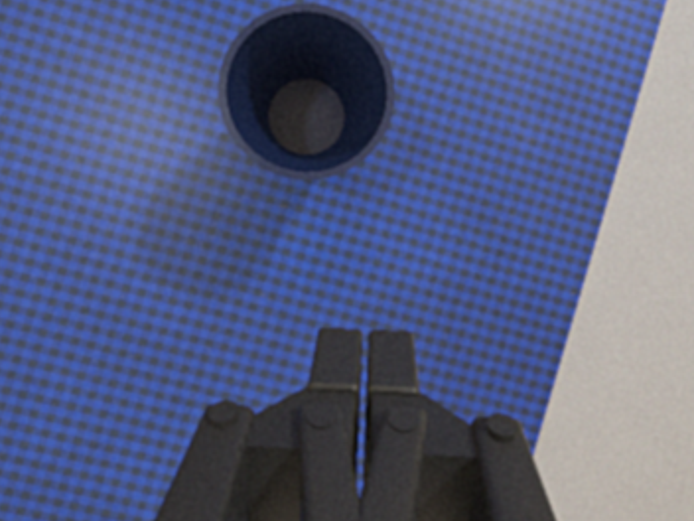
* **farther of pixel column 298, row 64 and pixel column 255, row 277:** pixel column 255, row 277
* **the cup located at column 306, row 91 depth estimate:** 0.278 m
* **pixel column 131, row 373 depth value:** 0.301 m
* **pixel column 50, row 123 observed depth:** 0.274 m
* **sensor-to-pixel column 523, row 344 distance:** 0.318 m
